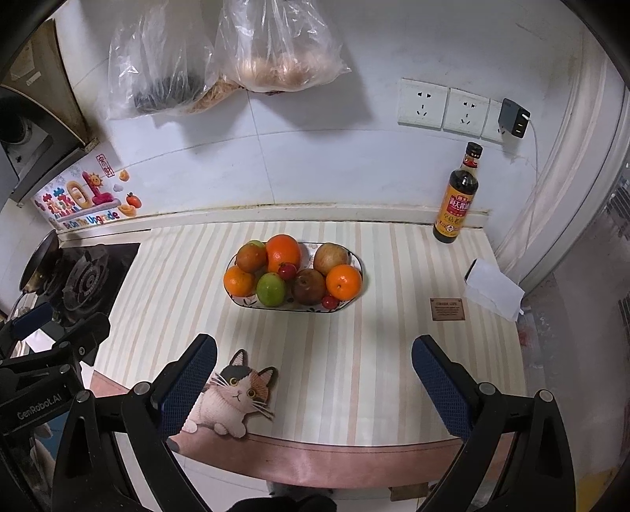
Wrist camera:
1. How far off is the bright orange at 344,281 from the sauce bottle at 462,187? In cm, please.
30.0
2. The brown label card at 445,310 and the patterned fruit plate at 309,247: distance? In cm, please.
31.0
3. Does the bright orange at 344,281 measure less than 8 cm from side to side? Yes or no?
yes
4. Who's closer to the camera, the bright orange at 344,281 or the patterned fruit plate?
bright orange
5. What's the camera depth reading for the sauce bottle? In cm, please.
39.5
